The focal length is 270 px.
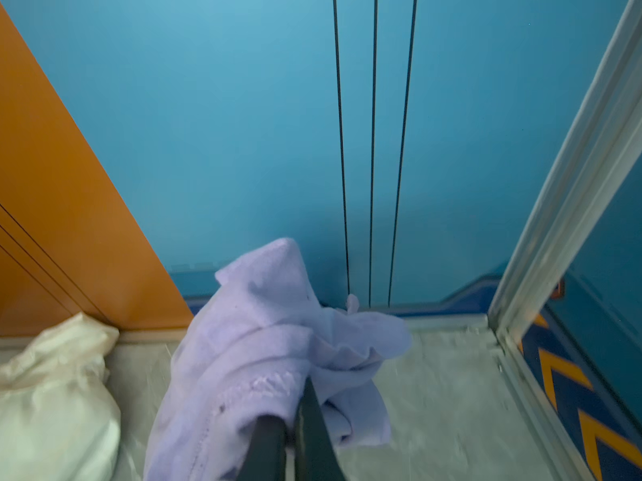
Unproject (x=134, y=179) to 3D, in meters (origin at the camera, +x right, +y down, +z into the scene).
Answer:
(-0.261, -0.080, 0.347)

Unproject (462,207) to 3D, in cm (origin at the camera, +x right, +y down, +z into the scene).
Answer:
(19.3, -4.3, 39.9)

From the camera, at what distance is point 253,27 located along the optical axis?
254mm

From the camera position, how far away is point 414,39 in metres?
0.270

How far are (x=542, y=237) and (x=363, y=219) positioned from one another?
24.0 centimetres

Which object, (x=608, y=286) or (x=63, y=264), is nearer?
(x=608, y=286)

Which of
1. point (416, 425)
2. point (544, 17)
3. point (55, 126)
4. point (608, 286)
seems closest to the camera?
point (544, 17)

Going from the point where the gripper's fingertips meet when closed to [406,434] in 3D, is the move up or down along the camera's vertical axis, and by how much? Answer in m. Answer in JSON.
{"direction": "down", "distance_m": 0.204}

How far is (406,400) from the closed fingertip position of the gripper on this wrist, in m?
0.402

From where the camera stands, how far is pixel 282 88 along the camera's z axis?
11.40 inches

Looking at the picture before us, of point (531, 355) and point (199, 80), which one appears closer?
point (199, 80)

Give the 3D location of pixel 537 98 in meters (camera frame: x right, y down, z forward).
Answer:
(0.227, -0.142, 0.312)

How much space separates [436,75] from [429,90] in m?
0.014

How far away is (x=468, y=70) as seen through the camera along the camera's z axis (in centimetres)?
29.1

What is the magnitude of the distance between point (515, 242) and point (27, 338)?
1.011 meters

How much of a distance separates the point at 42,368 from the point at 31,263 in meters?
0.181

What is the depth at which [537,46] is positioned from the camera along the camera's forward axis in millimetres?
281

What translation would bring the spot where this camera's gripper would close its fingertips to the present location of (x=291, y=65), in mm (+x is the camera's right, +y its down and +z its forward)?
(-20, -219, 181)

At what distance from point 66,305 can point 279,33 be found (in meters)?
0.641

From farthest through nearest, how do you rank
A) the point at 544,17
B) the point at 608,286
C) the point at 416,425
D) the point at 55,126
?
the point at 416,425, the point at 608,286, the point at 55,126, the point at 544,17

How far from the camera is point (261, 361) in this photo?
0.081m

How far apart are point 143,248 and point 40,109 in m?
0.217

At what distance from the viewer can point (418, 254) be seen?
0.453 m

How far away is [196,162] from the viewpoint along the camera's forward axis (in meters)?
0.337

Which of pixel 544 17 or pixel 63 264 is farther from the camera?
pixel 63 264

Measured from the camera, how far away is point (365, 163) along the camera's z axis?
34.9 centimetres

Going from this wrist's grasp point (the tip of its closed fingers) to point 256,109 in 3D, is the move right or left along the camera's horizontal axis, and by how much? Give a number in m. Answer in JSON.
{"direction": "left", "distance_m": 0.063}
